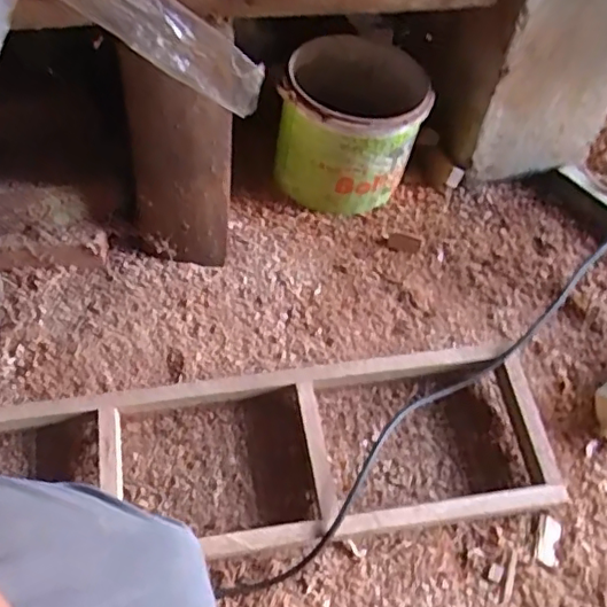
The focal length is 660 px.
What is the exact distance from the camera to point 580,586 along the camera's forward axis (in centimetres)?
62.2

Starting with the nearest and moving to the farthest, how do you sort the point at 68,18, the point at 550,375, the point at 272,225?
the point at 68,18 < the point at 550,375 < the point at 272,225

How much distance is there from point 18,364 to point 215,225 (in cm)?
25.4

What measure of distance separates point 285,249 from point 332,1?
32.9cm

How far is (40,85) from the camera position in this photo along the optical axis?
624 millimetres

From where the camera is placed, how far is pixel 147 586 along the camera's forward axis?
42.6 centimetres

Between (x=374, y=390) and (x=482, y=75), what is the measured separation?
40.4 centimetres

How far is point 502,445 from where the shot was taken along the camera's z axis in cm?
68.1

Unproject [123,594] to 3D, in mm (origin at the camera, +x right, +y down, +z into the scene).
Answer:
(-115, 186, 415)

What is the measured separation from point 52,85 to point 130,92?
95 millimetres

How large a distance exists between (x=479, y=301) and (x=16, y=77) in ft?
1.83

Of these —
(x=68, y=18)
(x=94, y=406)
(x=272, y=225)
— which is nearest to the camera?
(x=68, y=18)

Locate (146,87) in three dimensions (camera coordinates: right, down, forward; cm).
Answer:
(-13.9, -19.1, 57.4)

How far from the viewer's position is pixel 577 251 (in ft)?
2.79

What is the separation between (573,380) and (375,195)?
0.32m

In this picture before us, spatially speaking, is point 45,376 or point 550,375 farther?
point 550,375

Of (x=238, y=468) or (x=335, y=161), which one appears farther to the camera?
(x=335, y=161)

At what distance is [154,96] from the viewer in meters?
0.58

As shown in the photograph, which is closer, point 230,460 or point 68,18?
point 68,18

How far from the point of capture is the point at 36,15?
517 mm

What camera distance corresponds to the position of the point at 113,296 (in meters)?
0.71

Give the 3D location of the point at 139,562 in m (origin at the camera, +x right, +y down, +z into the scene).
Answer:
(-0.109, 0.172, 0.433)

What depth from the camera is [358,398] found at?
2.248 ft
